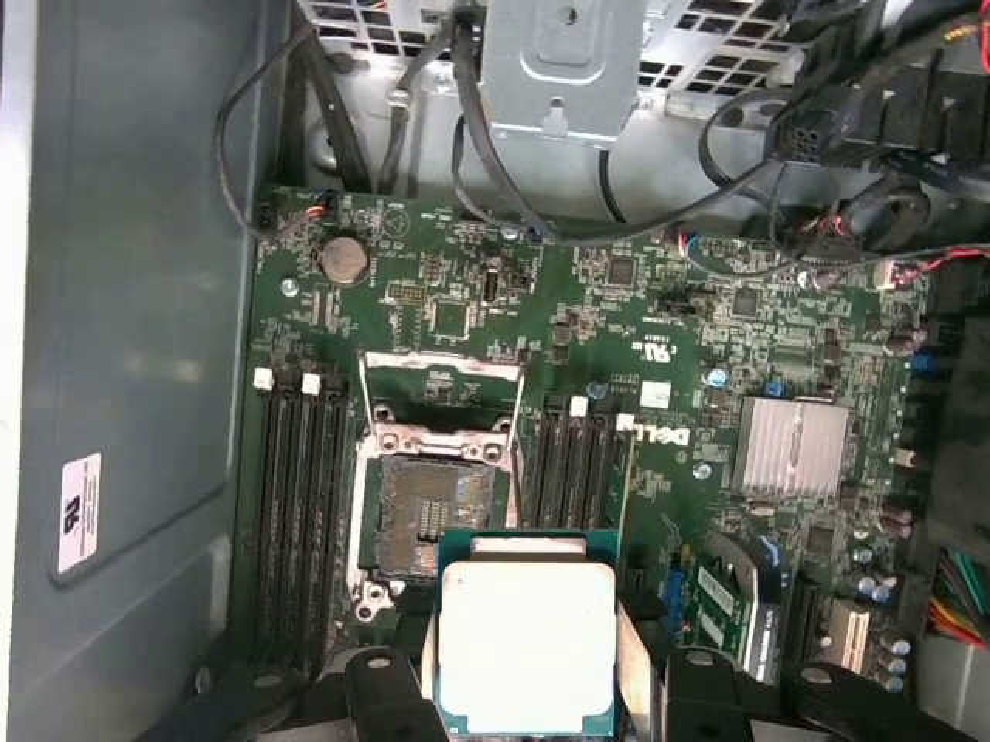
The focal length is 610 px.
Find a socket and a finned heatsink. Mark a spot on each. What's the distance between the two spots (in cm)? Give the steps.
Socket: at (435, 501), depth ≈ 28.1 cm
Finned heatsink: at (792, 445), depth ≈ 27.7 cm
Offset in the image plane ≈ 16.5 cm
Depth offset = 28.1 - 27.7 = 0.4 cm
Total distance = sqrt(offset in the image plane^2 + depth offset^2) = sqrt(16.5^2 + 0.4^2) = 16.5 cm
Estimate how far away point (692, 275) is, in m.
0.28
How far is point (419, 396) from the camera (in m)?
0.28
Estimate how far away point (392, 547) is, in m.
0.28
